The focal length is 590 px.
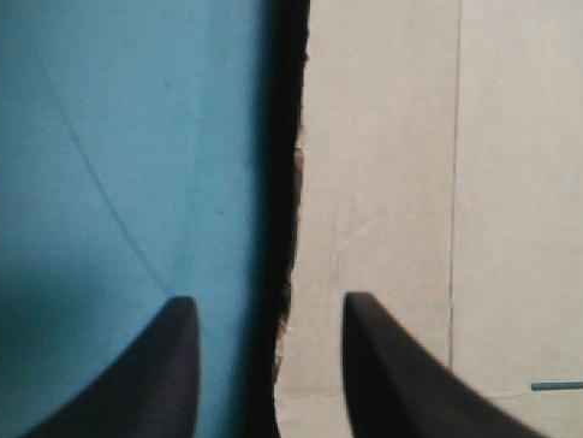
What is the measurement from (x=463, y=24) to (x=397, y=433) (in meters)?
0.245

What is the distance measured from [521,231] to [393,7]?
0.443 ft

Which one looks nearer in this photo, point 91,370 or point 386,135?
point 91,370

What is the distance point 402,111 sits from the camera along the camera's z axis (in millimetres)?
262

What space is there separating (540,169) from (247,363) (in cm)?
20.0

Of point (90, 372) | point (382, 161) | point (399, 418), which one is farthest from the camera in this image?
point (382, 161)

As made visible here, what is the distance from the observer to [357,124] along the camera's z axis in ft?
0.808

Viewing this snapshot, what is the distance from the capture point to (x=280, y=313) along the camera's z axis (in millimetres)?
219

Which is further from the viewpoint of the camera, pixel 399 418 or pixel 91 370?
pixel 91 370

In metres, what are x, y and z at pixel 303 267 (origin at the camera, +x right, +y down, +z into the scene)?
(0.004, 0.018, 0.227)

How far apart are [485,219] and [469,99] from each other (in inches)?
2.33

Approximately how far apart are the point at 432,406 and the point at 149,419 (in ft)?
0.119

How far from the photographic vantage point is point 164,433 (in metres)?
0.086

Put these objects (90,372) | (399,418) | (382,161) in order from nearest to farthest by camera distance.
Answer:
1. (399,418)
2. (90,372)
3. (382,161)

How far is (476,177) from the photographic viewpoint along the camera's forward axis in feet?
0.959

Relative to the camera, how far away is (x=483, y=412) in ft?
0.258

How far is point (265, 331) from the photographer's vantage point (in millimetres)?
215

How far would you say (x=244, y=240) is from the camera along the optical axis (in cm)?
20.8

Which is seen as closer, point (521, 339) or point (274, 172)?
point (274, 172)

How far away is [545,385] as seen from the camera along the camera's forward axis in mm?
325

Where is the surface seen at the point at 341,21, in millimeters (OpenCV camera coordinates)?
(21, -81, 241)

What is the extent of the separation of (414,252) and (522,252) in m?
0.081

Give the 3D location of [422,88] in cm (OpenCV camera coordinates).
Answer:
(5.9, -5.9, 26.9)
